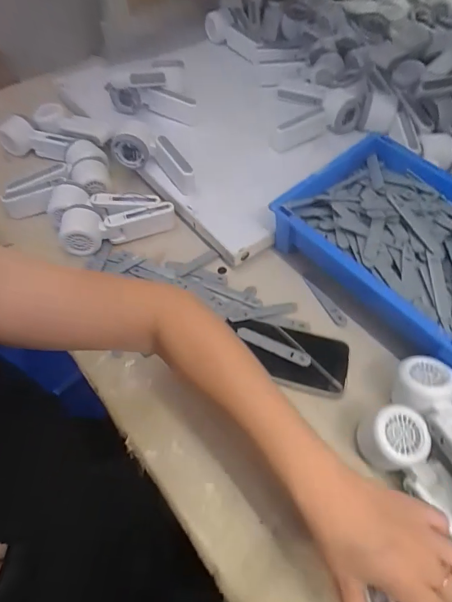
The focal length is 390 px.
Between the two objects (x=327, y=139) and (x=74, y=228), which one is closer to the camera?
(x=74, y=228)

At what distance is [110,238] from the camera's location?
57.5cm

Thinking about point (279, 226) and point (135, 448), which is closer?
point (135, 448)

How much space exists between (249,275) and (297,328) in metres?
0.109

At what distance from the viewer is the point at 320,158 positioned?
2.264ft

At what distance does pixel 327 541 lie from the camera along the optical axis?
279 millimetres

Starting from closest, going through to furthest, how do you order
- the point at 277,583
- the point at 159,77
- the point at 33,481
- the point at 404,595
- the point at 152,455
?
1. the point at 404,595
2. the point at 277,583
3. the point at 152,455
4. the point at 33,481
5. the point at 159,77

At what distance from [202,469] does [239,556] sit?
0.088 m

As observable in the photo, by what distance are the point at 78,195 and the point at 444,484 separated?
59.9 centimetres

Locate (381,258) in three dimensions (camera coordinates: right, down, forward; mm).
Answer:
(190, -52, 477)

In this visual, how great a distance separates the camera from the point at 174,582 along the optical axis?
471 millimetres

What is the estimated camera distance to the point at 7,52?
1.198 meters

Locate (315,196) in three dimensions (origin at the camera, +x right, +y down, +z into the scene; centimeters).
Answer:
(12.3, -14.4, 53.7)

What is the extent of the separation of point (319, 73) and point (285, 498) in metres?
0.712

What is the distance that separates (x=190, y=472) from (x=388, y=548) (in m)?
0.212

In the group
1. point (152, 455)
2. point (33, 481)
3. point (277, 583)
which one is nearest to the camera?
point (277, 583)

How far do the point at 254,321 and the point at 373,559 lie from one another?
287mm

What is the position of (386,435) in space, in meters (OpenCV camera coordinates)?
(0.154, 0.129, 0.374)

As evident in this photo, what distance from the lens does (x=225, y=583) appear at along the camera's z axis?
362 mm

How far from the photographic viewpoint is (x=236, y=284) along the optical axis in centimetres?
55.1

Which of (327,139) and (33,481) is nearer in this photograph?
(33,481)

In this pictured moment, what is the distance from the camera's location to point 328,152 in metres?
0.693

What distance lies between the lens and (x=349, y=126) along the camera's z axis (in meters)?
0.680
